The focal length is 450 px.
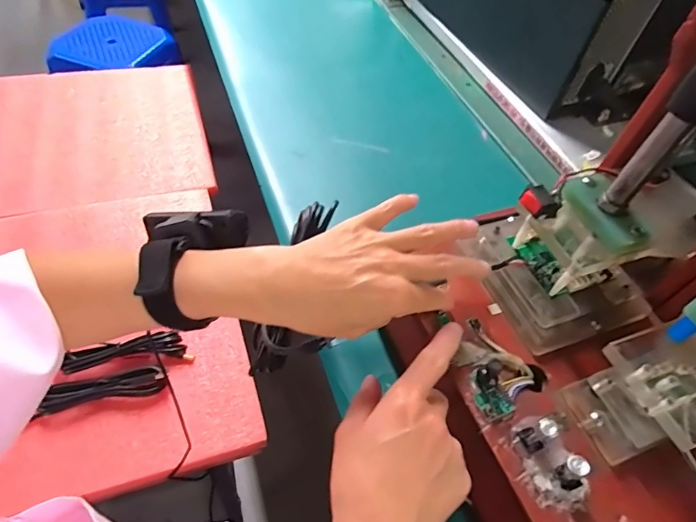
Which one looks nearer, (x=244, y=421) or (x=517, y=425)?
(x=517, y=425)

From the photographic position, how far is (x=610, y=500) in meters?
0.264

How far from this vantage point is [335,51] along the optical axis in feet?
2.532

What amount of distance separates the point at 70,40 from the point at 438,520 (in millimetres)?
1515

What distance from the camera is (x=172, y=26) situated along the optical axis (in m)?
2.283

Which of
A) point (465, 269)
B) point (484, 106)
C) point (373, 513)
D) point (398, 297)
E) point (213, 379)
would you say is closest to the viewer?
point (373, 513)

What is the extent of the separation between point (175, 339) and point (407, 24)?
65.7cm

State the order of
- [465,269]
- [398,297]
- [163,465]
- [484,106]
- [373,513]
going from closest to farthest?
1. [373,513]
2. [398,297]
3. [465,269]
4. [163,465]
5. [484,106]

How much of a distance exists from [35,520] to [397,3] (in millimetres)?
884

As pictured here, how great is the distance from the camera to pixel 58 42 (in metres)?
1.230

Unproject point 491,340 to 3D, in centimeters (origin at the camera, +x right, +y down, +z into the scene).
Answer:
(10.1, 5.7, 32.3)

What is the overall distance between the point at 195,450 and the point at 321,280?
0.362 m

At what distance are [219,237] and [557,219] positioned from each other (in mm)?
249

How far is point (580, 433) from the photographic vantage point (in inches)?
11.32

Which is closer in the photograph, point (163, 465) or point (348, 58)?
point (163, 465)

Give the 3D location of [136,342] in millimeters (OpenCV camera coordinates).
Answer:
(-267, 103, 559)

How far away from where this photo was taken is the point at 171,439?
51.6 cm

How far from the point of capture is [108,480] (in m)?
0.479

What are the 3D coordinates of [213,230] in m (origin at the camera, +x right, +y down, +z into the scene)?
(-0.093, -0.021, 0.307)

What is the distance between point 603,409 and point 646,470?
0.130ft

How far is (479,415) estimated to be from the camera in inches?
11.34

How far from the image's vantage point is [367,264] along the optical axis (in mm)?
268

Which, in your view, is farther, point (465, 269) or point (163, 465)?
point (163, 465)
